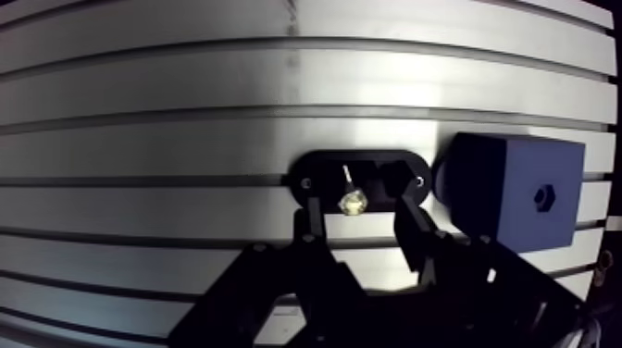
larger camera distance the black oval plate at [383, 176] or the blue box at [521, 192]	The black oval plate.
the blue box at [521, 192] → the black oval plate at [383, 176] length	9.7 cm.
